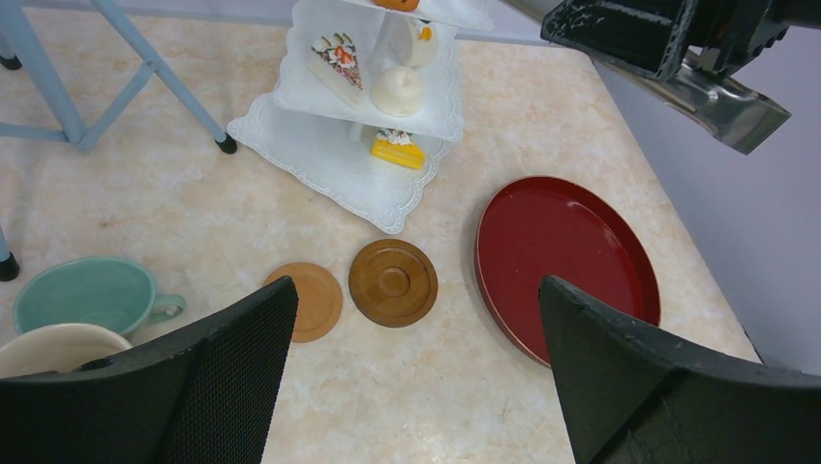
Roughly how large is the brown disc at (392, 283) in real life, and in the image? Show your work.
Actual size: about 10.9 cm
Endpoints: (360, 250), (424, 315)
Size in the image = sqrt((424 - 360)^2 + (315 - 250)^2) = 91 px
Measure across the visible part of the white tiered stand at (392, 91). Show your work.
Actual size: about 21.0 cm
Endpoints: (288, 33), (462, 130)
Size in the image = sqrt((462 - 288)^2 + (130 - 33)^2) = 199 px
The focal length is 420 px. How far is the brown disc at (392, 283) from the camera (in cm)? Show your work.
Depth = focal length * actual size / size in the image = 420 * 10.9 / 91 = 50.3 cm
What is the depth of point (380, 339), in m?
0.476
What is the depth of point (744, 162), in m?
0.712
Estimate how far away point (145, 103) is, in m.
0.505
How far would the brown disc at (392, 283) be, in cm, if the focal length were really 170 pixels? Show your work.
Depth = focal length * actual size / size in the image = 170 * 10.9 / 91 = 20.4 cm
